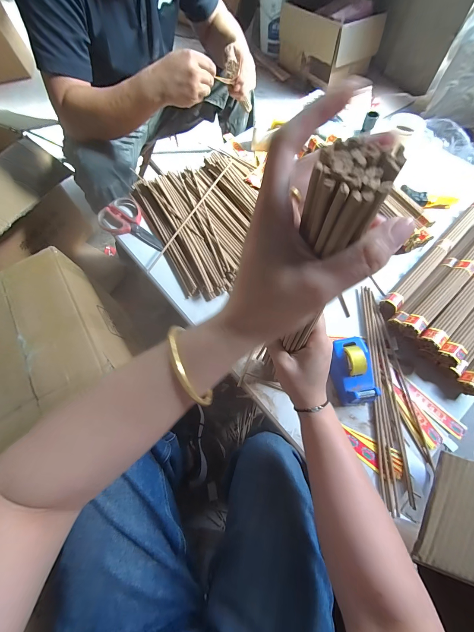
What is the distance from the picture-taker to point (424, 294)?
44.6 cm

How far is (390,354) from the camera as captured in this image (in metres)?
0.427

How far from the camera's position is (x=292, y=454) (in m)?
0.375

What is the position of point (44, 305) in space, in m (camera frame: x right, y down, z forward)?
(-0.407, -0.022, 0.521)

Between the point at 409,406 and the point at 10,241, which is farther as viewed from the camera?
the point at 10,241

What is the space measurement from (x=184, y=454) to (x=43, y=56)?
95.9cm

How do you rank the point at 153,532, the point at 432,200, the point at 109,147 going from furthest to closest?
the point at 109,147
the point at 432,200
the point at 153,532

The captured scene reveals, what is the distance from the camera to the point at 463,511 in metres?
0.320

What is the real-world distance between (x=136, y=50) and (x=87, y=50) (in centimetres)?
17.8

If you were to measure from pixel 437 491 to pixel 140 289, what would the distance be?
959 millimetres

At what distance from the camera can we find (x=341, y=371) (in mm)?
389

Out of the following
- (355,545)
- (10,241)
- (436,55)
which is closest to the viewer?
(355,545)

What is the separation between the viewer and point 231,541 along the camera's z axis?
344mm

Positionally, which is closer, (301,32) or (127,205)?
(127,205)

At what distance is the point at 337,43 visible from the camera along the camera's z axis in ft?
4.230

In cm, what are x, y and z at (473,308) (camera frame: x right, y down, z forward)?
(39.5, -1.2, 41.2)

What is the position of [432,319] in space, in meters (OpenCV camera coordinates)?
(0.325, 0.005, 0.411)

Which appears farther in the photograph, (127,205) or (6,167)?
(6,167)

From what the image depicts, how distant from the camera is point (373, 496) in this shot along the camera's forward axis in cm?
26.1

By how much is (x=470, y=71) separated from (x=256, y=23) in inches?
51.94

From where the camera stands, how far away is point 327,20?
4.174 feet

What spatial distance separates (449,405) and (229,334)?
0.435 m

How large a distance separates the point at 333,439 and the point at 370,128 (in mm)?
787
